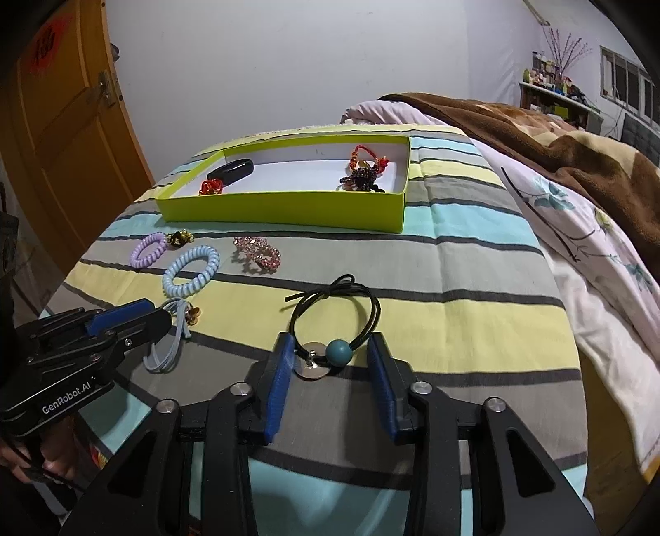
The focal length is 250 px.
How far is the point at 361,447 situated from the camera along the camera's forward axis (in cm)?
9.0

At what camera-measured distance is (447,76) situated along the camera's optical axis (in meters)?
1.117

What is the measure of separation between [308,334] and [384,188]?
16.3 cm

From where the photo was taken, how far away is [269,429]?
0.067m

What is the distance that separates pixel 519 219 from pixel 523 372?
146mm

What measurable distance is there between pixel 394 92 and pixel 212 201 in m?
1.471

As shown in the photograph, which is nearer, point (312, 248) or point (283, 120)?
point (312, 248)

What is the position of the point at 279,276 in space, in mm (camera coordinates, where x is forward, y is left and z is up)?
(169, 33, 0)

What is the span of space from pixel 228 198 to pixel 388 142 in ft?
0.624

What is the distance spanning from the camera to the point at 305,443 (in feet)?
0.307

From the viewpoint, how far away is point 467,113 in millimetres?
480

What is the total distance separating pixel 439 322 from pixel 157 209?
0.371m

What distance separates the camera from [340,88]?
3.576ft

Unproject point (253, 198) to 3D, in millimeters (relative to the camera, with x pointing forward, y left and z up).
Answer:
(196, 61, 64)

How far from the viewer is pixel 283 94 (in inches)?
41.18

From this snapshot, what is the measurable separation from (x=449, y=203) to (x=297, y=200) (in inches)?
5.11

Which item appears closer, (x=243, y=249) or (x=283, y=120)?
(x=243, y=249)

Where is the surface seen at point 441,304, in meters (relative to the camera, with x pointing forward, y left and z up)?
(0.135, -0.065, -0.016)

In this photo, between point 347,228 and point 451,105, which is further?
point 451,105

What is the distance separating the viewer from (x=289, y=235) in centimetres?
19.9

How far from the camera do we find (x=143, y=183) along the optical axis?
2.727 feet

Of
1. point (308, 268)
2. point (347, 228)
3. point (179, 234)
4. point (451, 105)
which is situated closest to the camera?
point (308, 268)

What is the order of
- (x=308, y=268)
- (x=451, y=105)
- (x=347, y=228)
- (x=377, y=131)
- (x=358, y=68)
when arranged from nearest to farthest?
(x=308, y=268)
(x=347, y=228)
(x=377, y=131)
(x=451, y=105)
(x=358, y=68)
